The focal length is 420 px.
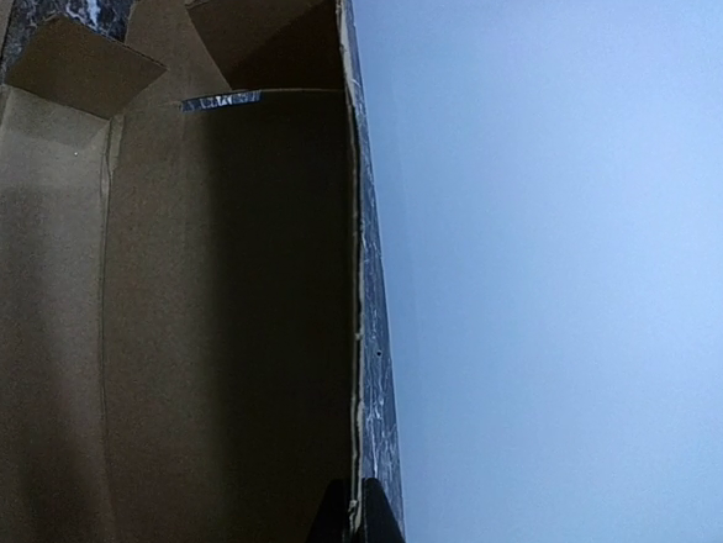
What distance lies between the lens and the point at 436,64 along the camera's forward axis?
61.3 centimetres

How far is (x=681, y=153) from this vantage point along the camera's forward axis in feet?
1.692

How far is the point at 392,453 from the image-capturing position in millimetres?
577

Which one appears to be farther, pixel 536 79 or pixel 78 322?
pixel 536 79

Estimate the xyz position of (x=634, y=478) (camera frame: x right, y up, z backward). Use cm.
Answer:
(45.4, -33.8, -54.0)

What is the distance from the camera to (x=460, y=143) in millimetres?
608

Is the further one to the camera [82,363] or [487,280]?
[487,280]

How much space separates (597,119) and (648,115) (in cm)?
9.1

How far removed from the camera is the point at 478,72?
597 millimetres

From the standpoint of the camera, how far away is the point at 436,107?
615mm

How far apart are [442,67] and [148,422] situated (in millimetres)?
639

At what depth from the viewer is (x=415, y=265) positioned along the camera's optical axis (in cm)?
62.9

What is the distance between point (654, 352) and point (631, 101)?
1.279 ft

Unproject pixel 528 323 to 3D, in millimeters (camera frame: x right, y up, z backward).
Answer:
(247, -76, -589)

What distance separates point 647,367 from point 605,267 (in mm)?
173

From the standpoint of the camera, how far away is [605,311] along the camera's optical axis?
0.558 m

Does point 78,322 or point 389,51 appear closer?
point 78,322
